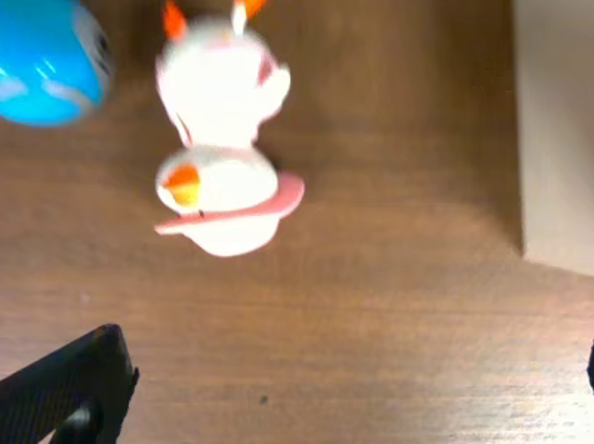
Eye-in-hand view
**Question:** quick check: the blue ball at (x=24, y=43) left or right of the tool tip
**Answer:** left

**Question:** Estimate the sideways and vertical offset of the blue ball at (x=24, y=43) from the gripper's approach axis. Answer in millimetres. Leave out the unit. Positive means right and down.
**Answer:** [-134, -38]

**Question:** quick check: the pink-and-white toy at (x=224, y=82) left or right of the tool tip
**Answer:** left

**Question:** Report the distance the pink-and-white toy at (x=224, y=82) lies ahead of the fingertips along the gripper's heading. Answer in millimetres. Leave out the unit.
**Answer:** 133

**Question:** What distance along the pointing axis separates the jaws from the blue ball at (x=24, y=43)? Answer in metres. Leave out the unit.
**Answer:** 0.120

